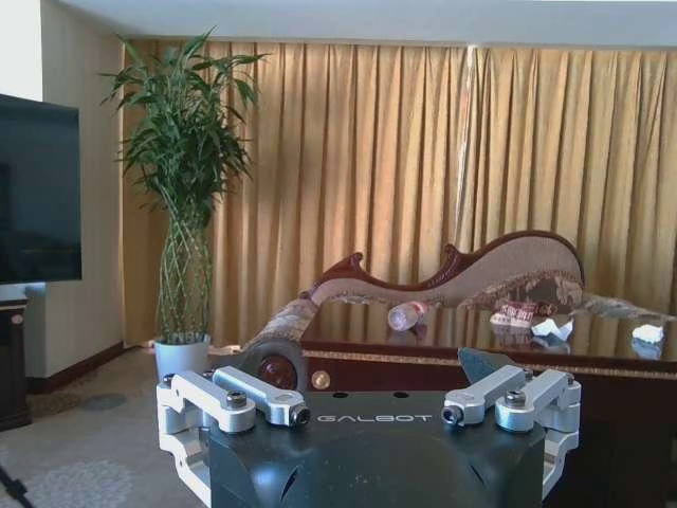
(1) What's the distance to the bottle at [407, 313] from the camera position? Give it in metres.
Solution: about 1.07 metres
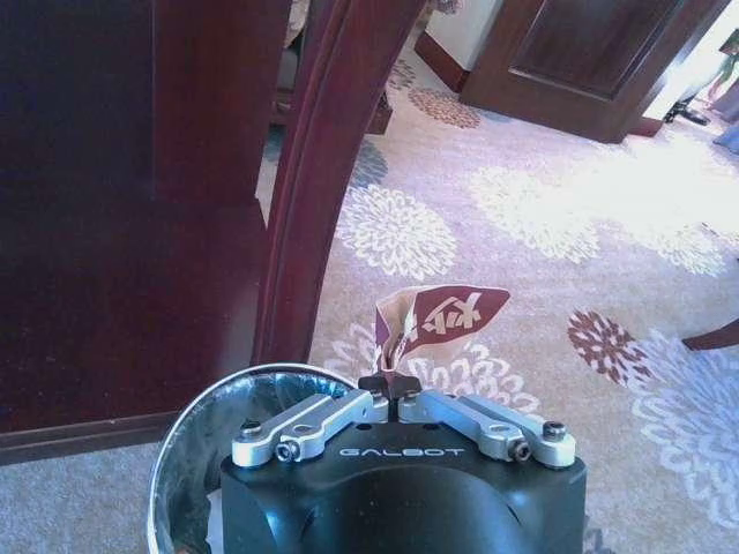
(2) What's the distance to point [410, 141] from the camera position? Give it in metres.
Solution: about 1.44 metres
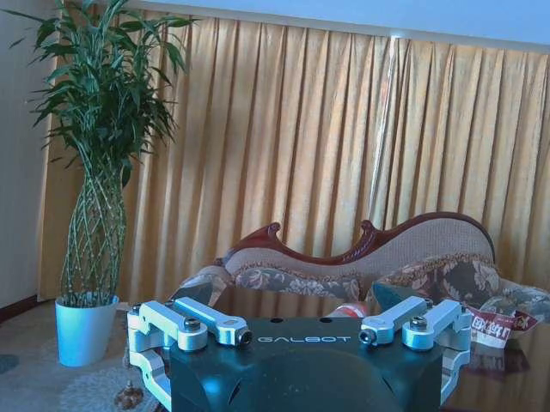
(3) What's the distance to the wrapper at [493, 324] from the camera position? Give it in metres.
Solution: about 0.69 metres
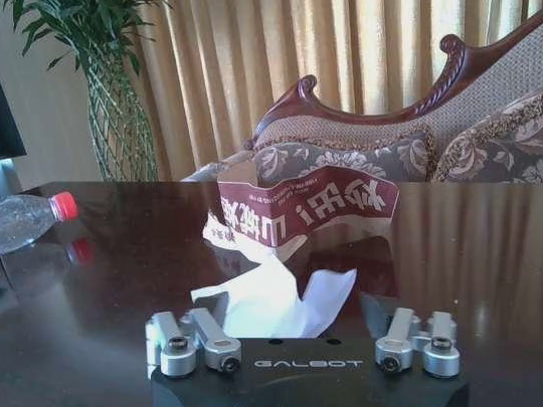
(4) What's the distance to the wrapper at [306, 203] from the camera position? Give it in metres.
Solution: about 0.31 metres
